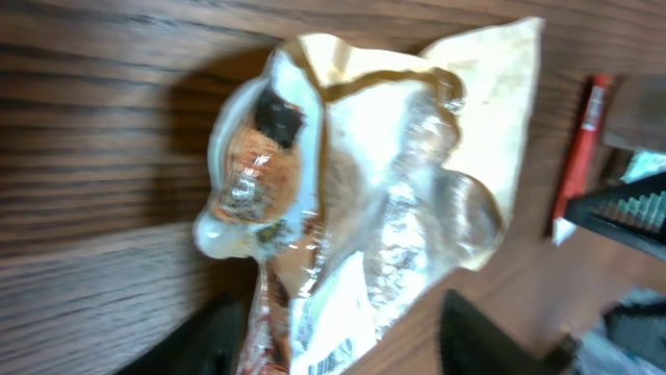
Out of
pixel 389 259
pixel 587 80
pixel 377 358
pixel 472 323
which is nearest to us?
pixel 472 323

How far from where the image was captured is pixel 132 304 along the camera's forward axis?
110 millimetres

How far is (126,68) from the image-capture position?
8.9 centimetres

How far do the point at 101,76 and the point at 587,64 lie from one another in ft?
1.020

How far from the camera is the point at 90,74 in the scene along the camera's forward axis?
3.36 inches

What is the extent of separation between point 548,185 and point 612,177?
0.171 m

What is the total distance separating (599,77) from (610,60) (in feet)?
0.094

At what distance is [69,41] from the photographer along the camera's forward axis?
3.19 inches

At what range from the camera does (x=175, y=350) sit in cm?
6.2

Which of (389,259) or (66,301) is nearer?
(66,301)

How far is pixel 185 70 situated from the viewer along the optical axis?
98 millimetres

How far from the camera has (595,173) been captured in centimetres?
34.7

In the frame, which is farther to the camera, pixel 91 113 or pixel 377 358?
pixel 377 358

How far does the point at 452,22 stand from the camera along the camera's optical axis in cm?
15.6

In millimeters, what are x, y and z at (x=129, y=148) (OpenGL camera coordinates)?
(-58, 11, -96)

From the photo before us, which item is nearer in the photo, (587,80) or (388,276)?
(388,276)

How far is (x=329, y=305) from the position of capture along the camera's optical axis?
0.115m

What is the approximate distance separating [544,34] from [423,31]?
11.2 centimetres

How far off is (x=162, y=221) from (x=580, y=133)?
1.036 ft

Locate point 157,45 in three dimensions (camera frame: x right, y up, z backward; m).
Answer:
(-0.049, 0.039, -0.092)

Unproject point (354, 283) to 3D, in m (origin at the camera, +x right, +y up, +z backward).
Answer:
(0.007, -0.034, -0.121)

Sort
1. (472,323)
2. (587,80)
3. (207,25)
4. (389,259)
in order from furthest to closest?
(587,80)
(389,259)
(207,25)
(472,323)

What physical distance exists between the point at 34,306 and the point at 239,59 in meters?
0.092
